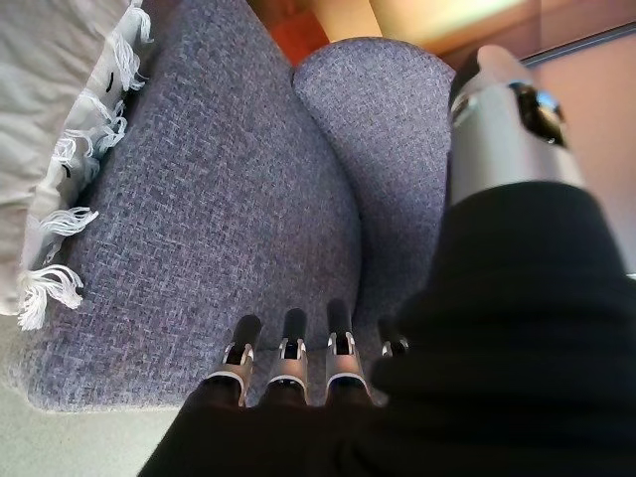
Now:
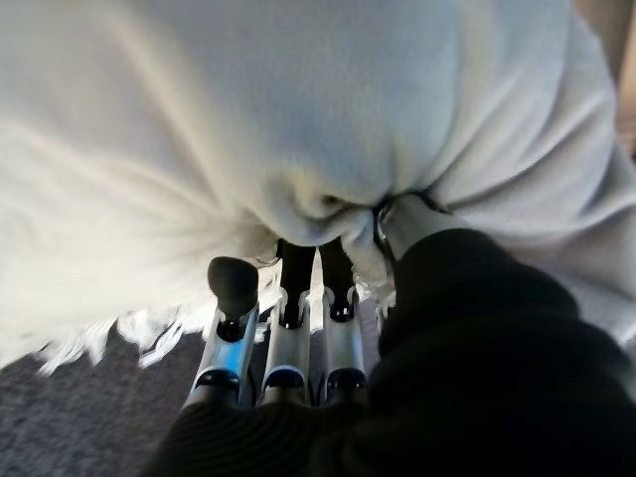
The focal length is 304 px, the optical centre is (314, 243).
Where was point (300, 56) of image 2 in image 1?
out of view
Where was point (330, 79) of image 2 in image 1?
out of view
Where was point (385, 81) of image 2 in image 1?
out of view
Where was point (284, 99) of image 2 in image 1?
out of view
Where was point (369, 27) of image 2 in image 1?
out of view
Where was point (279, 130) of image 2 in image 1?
out of view
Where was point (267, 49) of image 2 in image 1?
out of view
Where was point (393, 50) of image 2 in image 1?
out of view
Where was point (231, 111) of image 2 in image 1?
out of view
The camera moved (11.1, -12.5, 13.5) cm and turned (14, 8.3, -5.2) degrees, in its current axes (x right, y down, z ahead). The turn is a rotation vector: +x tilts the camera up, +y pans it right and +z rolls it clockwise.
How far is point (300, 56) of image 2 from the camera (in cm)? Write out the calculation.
Same point in image 1: out of view, so can't triangulate
Depth by eye ~ 7.0 cm
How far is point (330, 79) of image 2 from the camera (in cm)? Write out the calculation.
Same point in image 1: out of view, so can't triangulate
Depth by eye ~ 7.2 cm
